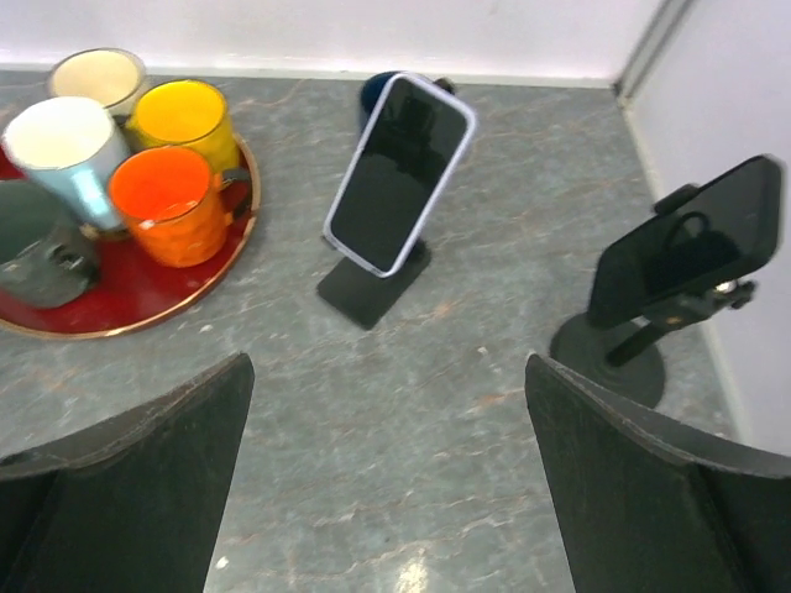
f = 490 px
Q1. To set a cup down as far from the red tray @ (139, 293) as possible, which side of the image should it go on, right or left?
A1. right

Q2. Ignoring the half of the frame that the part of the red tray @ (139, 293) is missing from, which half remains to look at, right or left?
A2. left

